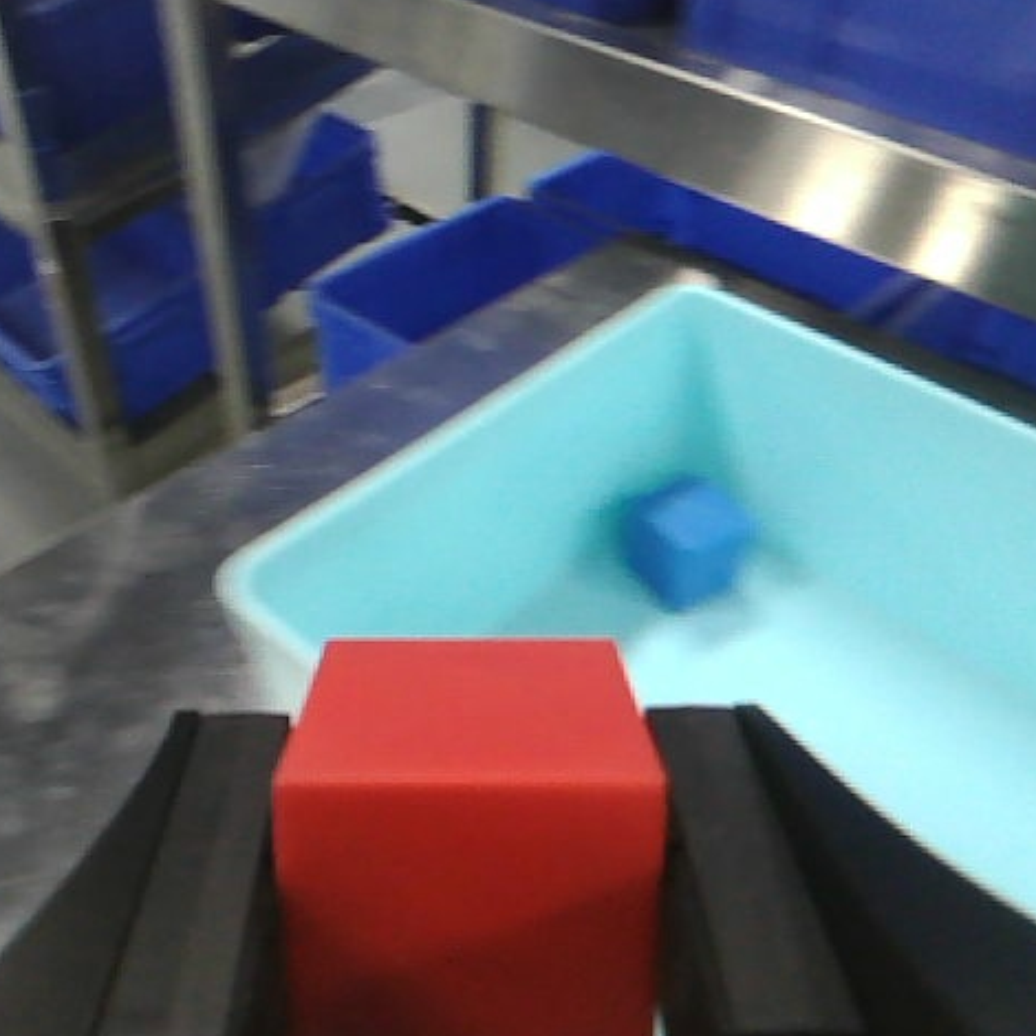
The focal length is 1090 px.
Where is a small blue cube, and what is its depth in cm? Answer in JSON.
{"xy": [686, 541], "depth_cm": 41.6}
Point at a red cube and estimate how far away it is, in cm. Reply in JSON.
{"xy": [470, 843], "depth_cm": 9.2}
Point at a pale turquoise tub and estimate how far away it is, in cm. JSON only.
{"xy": [990, 657], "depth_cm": 40.7}
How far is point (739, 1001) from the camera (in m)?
0.074
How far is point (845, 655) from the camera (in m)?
0.406
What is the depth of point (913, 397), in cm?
37.9
